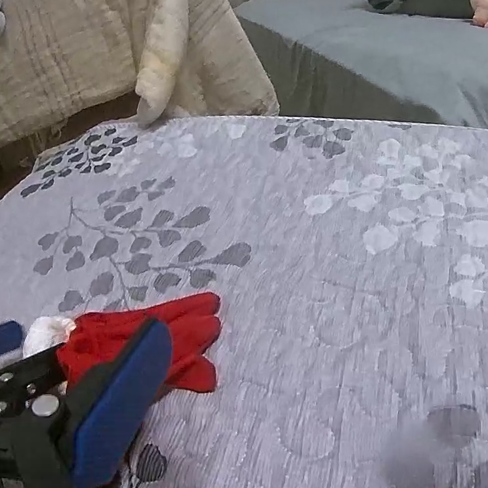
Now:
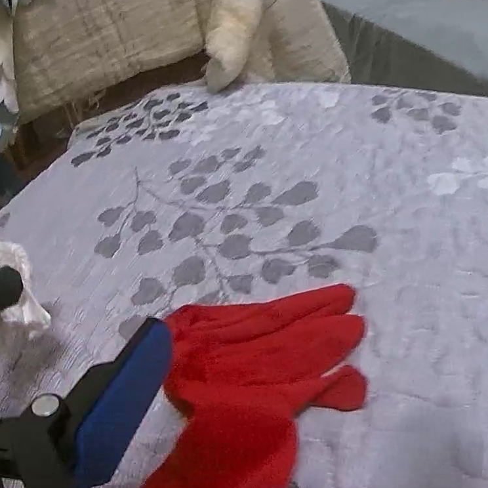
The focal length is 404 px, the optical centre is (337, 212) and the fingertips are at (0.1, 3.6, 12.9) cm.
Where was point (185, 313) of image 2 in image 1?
[87, 317]
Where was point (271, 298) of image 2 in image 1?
[151, 305]
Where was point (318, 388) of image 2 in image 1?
[171, 373]
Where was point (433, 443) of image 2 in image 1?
[265, 422]
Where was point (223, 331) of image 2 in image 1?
[112, 330]
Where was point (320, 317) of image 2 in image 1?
[186, 318]
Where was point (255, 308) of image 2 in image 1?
[139, 313]
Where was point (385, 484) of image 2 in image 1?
[221, 453]
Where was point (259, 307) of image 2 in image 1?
[142, 312]
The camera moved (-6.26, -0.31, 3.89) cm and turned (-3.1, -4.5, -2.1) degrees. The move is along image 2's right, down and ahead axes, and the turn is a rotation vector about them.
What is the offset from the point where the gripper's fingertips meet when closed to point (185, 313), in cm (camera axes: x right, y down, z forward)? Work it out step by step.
In image 1: (87, 317)
Lens distortion: too large to triangulate
Depth by eye ~ 18.7 cm
Right of the camera ~ -7.6 cm
Down from the camera ~ 5.1 cm
Offset = (right, down, depth) - fingertips = (-7.6, 5.1, 18.7) - (0.1, 3.6, 12.9) = (-7.7, 1.5, 5.8) cm
Would closing now pinch that exact spot? no
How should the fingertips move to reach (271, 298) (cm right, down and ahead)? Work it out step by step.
In image 1: (151, 305)
Lens distortion: too large to triangulate
Depth by eye ~ 20.9 cm
Right of the camera ~ -3.5 cm
Down from the camera ~ 4.6 cm
Offset = (right, down, depth) - fingertips = (-3.5, 4.6, 20.9) - (0.1, 3.6, 12.9) = (-3.6, 1.0, 8.0) cm
Would closing now pinch that exact spot? no
